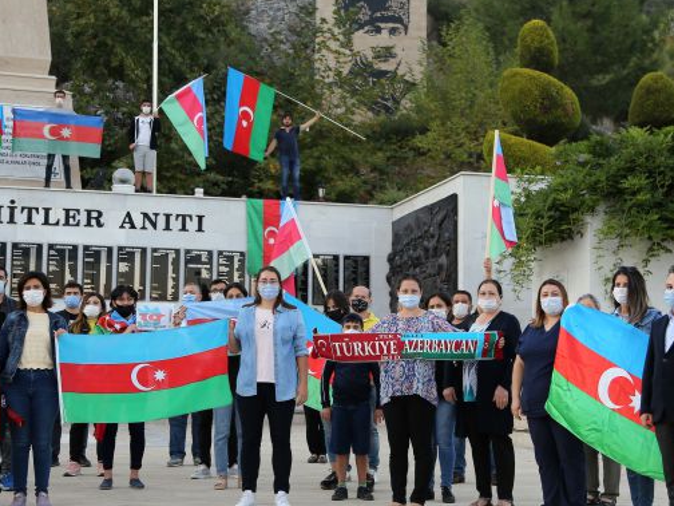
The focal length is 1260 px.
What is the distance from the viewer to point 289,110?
40521 millimetres

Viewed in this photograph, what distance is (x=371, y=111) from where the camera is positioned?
1724 inches

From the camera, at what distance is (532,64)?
2585 cm

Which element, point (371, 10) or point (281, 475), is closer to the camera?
point (281, 475)

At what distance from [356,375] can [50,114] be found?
16.1 metres

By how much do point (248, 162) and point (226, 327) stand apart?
2817 centimetres

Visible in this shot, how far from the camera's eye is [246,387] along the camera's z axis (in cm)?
931

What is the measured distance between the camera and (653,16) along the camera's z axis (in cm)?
4985

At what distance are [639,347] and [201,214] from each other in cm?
1633

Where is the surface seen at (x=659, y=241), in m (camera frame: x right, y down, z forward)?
(4.16, -0.15, 16.21)

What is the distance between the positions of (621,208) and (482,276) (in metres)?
5.33

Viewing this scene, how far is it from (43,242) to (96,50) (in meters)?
16.1

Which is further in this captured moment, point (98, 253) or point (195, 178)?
point (195, 178)

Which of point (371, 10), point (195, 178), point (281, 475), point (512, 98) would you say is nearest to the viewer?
point (281, 475)

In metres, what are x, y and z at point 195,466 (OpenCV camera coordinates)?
(-1.44, 2.18, 12.89)

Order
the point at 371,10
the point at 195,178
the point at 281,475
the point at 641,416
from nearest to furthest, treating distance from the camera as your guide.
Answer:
the point at 641,416 → the point at 281,475 → the point at 195,178 → the point at 371,10

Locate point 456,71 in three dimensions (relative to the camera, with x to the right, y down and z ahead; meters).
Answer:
(3.86, -5.84, 40.80)

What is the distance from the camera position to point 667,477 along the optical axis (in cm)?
763

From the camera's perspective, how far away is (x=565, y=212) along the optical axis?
665 inches

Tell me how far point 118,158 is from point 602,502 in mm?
29243

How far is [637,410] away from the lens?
8.38m

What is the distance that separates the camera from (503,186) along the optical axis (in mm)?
16938
